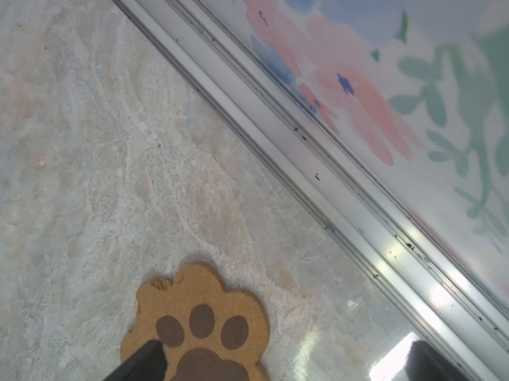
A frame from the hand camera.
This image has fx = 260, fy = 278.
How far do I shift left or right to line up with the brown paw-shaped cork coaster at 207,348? 0.056 meters left.
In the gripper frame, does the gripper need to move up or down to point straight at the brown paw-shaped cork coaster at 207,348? Down.
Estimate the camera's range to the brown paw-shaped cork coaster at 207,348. 0.192 meters.
